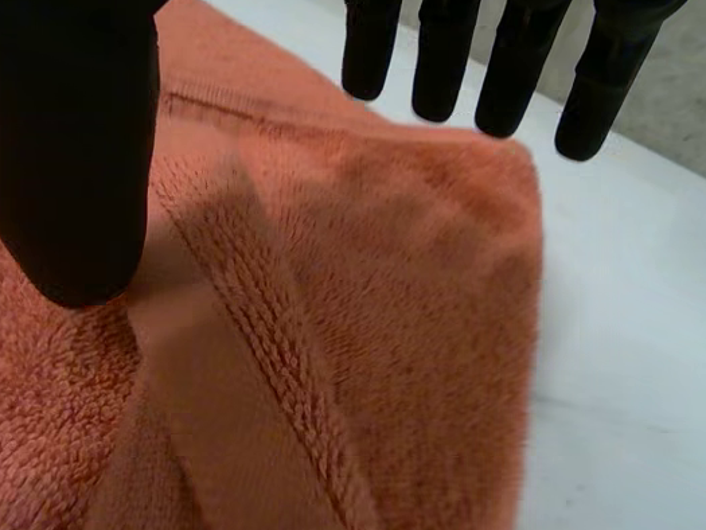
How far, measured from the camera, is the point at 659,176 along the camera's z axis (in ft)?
1.423

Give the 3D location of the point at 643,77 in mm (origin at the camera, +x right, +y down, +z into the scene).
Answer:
(301, -194, 538)

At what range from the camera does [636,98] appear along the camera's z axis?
21.53 inches

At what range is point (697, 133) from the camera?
1.708 feet

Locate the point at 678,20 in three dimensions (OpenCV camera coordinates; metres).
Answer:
(0.319, -0.239, 0.507)

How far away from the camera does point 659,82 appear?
1.741 ft

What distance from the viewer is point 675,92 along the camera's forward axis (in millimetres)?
524

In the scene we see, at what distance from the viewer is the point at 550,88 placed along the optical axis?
0.595m

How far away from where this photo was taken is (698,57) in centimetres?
50.5

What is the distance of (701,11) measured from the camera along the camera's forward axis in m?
0.495

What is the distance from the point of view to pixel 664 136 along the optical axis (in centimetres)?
54.0
